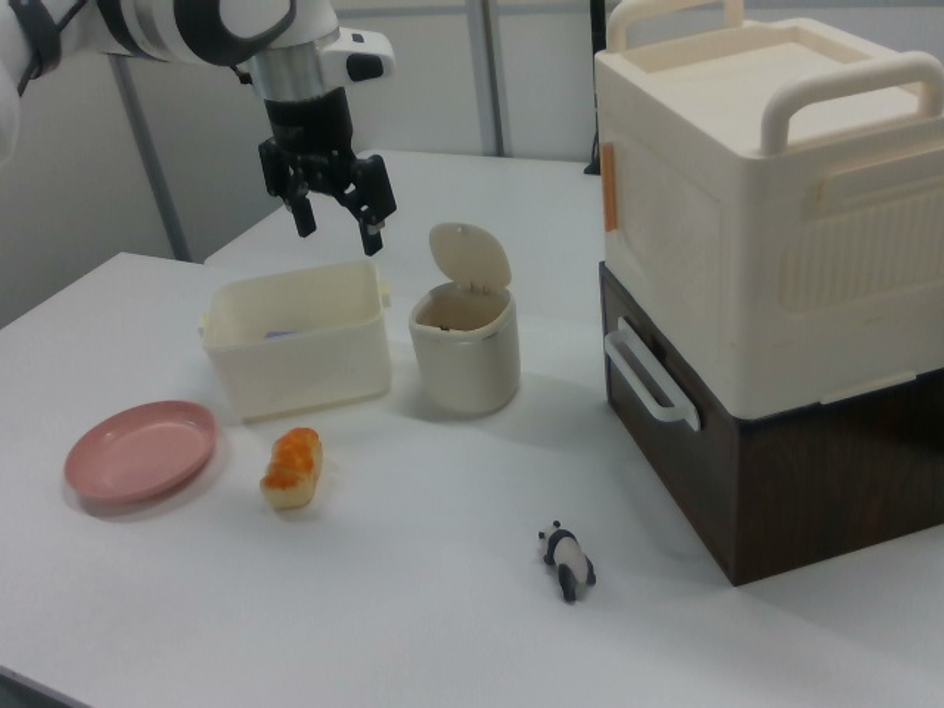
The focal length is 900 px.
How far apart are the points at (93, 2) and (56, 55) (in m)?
0.052
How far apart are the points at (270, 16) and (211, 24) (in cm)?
5.2
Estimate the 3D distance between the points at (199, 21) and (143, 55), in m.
0.091
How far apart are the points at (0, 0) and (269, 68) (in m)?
0.208
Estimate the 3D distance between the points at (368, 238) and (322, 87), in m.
0.156
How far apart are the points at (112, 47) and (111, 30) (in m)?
0.023
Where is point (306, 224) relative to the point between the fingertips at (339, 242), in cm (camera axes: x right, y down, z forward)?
-3.8, -2.0, 1.3
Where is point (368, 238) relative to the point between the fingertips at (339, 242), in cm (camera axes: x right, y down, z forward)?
3.4, 0.1, -4.2
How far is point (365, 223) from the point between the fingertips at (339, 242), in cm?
6.8
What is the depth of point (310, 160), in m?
0.863
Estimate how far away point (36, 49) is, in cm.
67.7
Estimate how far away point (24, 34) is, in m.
0.666
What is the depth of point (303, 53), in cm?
76.8
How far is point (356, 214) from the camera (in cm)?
87.0
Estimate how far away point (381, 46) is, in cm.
79.9
